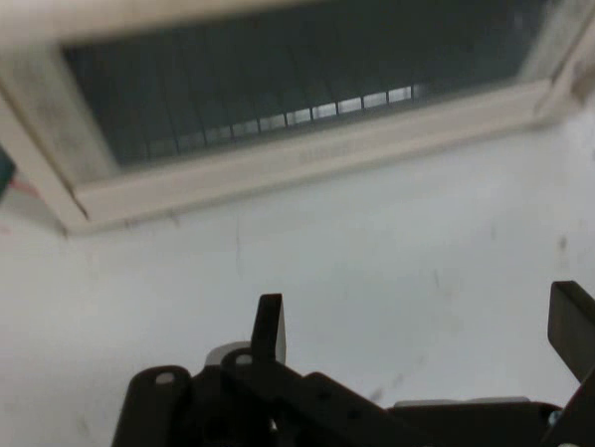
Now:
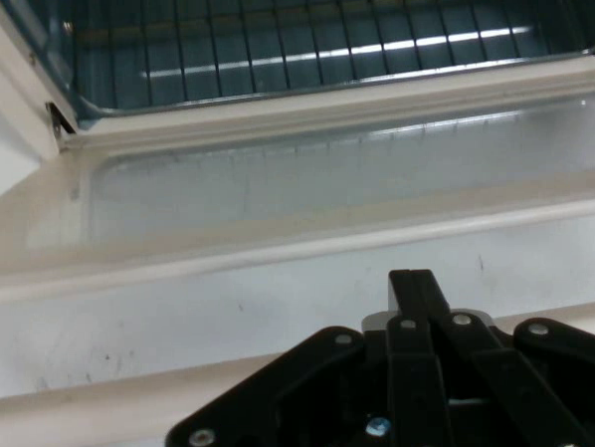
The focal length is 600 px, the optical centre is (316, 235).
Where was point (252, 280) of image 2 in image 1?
[247, 310]
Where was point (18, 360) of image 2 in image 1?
[55, 399]
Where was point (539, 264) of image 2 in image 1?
[479, 272]
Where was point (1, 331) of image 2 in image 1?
[37, 376]
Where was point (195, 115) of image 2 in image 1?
[187, 178]
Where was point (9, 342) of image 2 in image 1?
[45, 385]
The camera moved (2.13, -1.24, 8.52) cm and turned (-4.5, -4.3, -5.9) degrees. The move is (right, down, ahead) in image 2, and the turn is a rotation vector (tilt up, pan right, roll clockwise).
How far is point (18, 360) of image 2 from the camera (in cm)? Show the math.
In image 1: (55, 399)
Lens distortion: small
Without the rotation = (55, 399) rotated by (4.5, 4.3, 5.9) degrees = (98, 321)
Shift in x = 98 - 18 = 80 px
Pixels from centre = 98 - 316 = -218 px
Depth = (focal length * move right - pixels from centre * move ahead) / shift = (600 * 2.13 - (-218) * 8.52) / 80 = (1278 - (-1857.36)) / 80 = 3135.36 / 80 = 39.2 cm
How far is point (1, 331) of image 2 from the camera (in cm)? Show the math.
In image 1: (37, 376)
Lens distortion: small
Without the rotation = (37, 376) rotated by (4.5, 4.3, 5.9) degrees = (83, 298)
Shift in x = 83 - 1 = 82 px
Pixels from centre = 83 - 316 = -233 px
Depth = (focal length * move right - pixels from centre * move ahead) / shift = (600 * 2.13 - (-233) * 8.52) / 82 = (1278 - (-1985.16)) / 82 = 3263.16 / 82 = 39.8 cm
